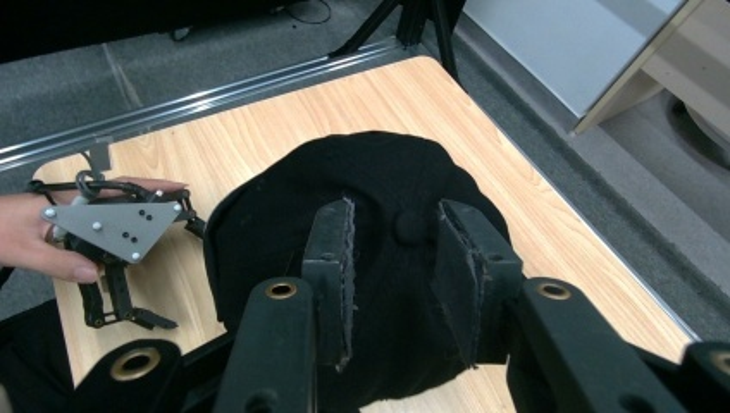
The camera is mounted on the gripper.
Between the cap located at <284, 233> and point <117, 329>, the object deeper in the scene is point <117, 329>.
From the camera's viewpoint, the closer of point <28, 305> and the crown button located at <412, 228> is the crown button located at <412, 228>.
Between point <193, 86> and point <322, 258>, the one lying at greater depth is point <193, 86>.
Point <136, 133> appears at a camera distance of 1260 millimetres.
